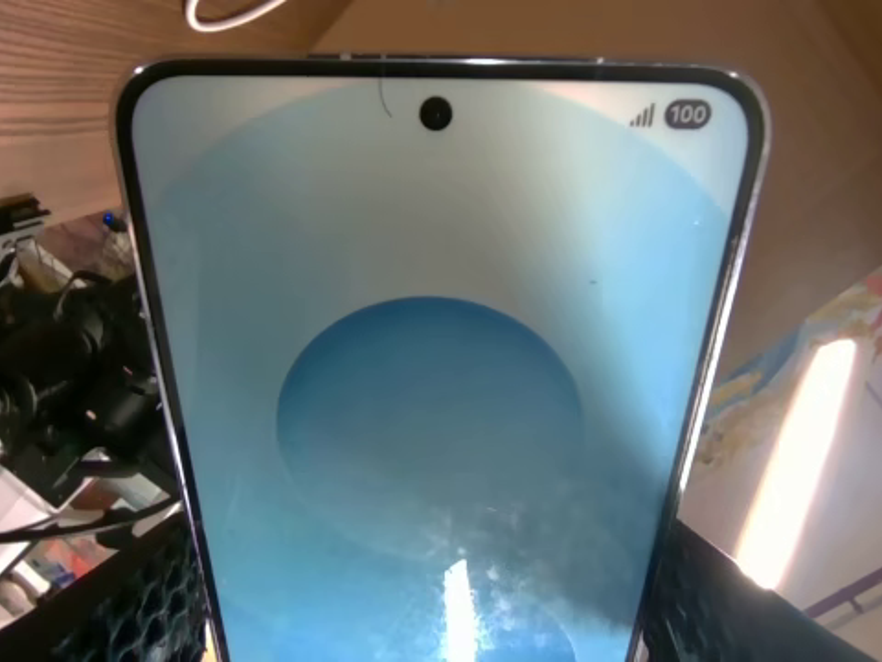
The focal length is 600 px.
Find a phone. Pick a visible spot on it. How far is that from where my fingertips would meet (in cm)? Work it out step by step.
Where the fingertips would meet: at (421, 543), depth ≈ 9.5 cm
Phone: at (440, 230), depth ≈ 7.1 cm
Forward = object depth - fingertip depth = 7.1 - 9.5 = -2.4 cm
Right of the fingertips ≈ 0.2 cm
Down from the fingertips ≈ -4.6 cm
Straight-line distance = √(forward² + right² + down²) = √((-2.4)² + 0.2² + (-4.6)²) = 5.2 cm
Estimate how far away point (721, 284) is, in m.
0.073
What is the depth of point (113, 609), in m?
0.065
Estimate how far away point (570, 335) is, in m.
0.076
